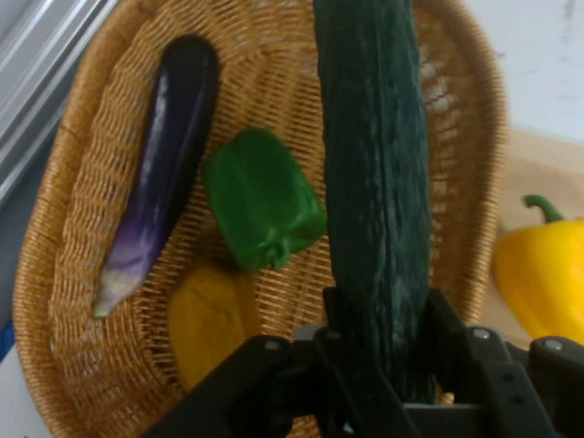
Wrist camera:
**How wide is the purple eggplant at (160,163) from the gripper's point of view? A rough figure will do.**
0.04m

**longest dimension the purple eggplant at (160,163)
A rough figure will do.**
0.18m

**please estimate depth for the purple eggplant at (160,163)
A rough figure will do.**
0.37m

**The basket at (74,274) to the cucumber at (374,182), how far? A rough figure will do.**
0.27m

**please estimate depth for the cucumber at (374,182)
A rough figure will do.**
0.15m

